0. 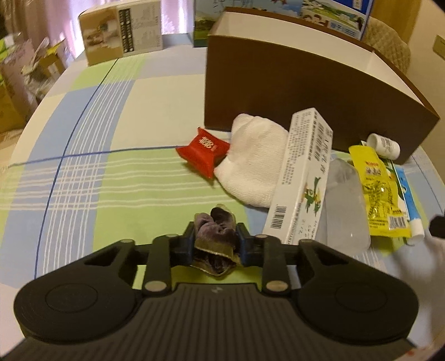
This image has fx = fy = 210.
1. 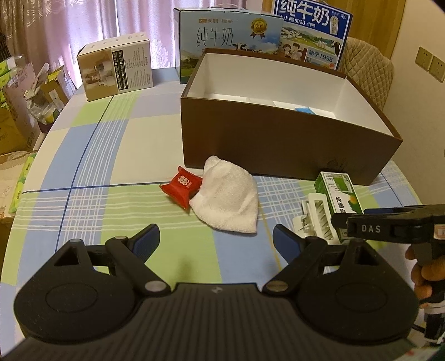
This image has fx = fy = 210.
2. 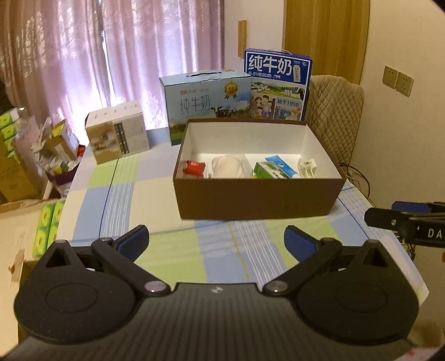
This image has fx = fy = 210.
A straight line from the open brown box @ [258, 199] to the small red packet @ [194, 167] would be 16.4 centimeters long.
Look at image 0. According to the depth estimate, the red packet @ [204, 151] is 20.0 centimeters from the camera.
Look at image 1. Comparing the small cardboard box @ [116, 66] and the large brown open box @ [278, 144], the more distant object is the small cardboard box.
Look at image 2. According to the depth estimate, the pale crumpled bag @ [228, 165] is 44.1 centimeters from the camera.
